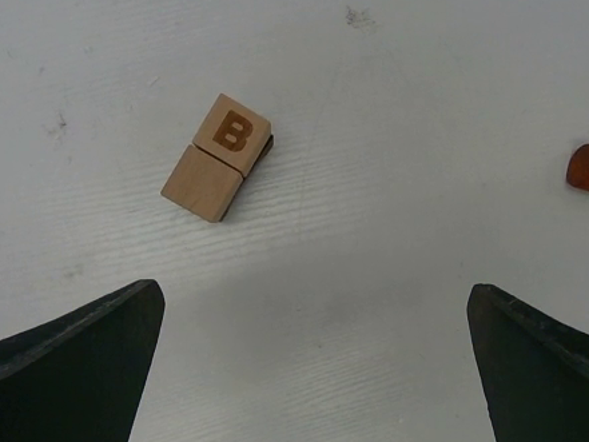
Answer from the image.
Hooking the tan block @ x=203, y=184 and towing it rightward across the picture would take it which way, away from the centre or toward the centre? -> toward the centre
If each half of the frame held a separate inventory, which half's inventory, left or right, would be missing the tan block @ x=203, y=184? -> right
